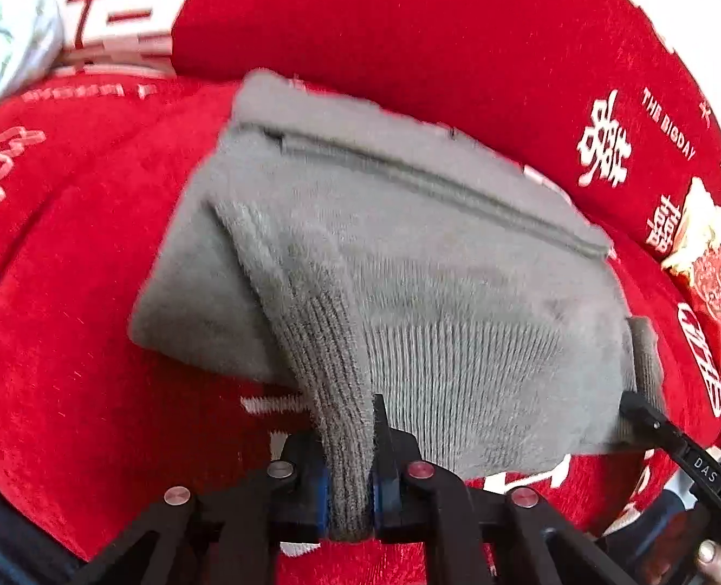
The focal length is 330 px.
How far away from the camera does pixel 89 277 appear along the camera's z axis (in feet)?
0.417

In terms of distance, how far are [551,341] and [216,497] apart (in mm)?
153

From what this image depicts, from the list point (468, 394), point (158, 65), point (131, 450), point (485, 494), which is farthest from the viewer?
point (158, 65)

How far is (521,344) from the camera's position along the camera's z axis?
5.50 inches

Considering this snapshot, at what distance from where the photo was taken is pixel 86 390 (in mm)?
101

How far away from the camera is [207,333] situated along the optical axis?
123mm

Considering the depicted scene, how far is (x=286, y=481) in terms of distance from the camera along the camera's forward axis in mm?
72

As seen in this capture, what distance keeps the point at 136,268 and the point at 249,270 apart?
6.7 cm

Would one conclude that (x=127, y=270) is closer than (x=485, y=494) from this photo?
No

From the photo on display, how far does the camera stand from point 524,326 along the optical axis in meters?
0.141

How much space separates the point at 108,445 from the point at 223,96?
1.219ft

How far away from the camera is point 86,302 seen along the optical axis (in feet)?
0.395

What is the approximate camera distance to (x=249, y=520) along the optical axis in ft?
0.186

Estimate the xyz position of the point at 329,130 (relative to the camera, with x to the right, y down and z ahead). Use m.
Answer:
(-0.021, -0.117, 0.221)

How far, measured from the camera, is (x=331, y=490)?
80 millimetres

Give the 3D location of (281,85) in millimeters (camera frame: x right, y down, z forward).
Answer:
(-77, -212, 287)

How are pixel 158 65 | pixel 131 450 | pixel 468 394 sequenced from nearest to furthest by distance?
pixel 131 450, pixel 468 394, pixel 158 65

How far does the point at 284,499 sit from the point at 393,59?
49.2 centimetres

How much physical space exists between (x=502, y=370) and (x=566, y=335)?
46 millimetres

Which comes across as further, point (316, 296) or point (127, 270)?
point (127, 270)

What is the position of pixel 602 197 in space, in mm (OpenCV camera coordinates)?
(495, -205, 538)

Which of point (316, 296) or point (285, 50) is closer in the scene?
point (316, 296)
